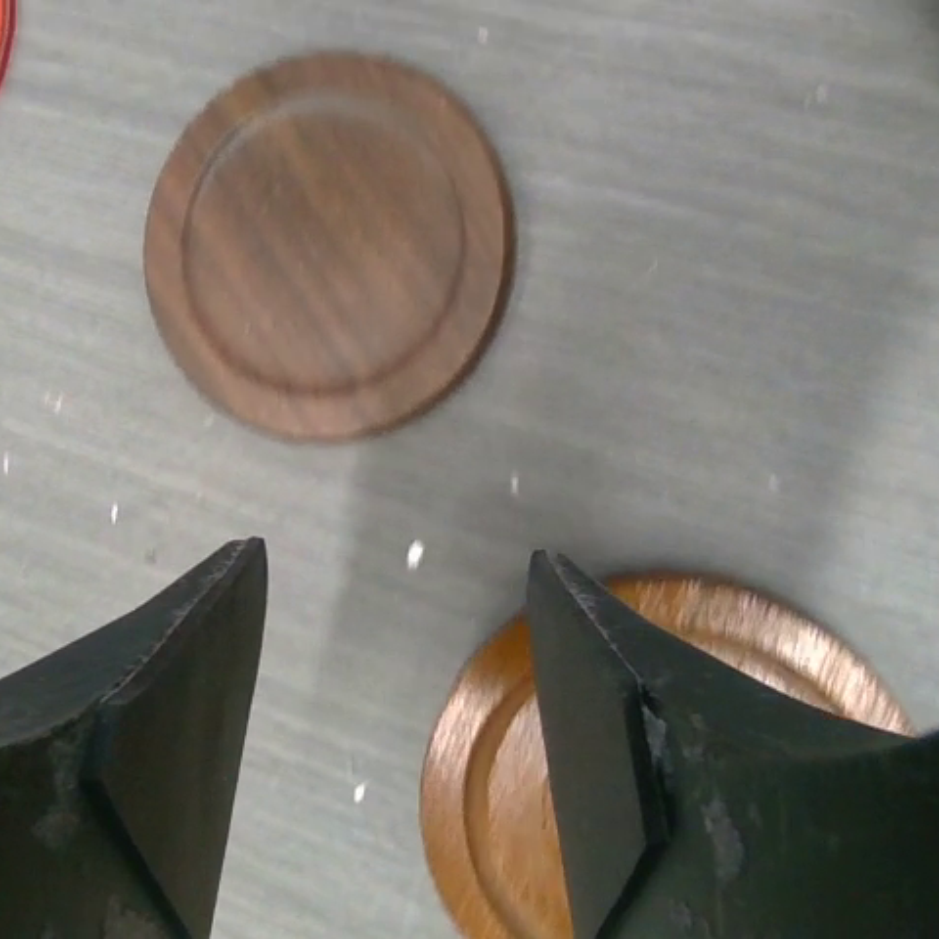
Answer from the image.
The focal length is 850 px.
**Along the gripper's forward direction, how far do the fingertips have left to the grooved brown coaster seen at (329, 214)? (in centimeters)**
8.8 cm forward.

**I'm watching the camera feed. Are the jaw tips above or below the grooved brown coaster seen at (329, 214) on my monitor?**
The jaw tips appear below the grooved brown coaster seen at (329, 214) in the picture.

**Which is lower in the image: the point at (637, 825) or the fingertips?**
The point at (637, 825) is lower in the image.

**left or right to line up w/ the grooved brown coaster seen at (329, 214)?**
Confirmed: left.

